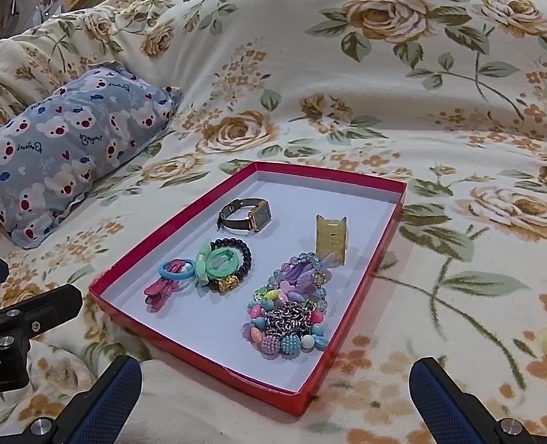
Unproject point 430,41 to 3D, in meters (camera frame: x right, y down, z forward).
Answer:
(0.287, -0.347, 0.480)

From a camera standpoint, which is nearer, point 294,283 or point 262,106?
point 294,283

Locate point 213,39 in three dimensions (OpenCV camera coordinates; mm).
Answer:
(-142, -448, 682)

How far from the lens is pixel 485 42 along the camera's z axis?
428mm

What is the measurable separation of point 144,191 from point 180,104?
32.8 cm

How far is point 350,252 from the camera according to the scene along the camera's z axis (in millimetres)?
298

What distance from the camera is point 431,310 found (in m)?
0.216

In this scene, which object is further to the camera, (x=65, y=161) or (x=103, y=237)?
(x=65, y=161)

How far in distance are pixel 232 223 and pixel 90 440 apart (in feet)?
0.963

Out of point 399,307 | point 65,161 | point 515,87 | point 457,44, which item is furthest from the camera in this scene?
point 65,161

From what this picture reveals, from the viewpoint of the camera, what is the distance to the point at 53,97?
60.8 cm

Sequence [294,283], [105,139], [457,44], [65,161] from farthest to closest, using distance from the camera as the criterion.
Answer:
[105,139] → [65,161] → [457,44] → [294,283]

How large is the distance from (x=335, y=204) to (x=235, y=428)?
278mm

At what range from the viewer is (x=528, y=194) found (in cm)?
32.5

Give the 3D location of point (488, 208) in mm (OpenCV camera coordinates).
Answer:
(250, -24, 316)

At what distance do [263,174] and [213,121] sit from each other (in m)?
0.315

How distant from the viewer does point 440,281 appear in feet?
0.797

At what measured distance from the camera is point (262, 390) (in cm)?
16.0

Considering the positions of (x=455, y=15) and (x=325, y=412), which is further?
(x=455, y=15)

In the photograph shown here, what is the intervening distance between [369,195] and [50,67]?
898 millimetres

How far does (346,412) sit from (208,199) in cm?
29.0

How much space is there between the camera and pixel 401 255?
11.26 inches

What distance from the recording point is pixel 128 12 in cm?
81.4
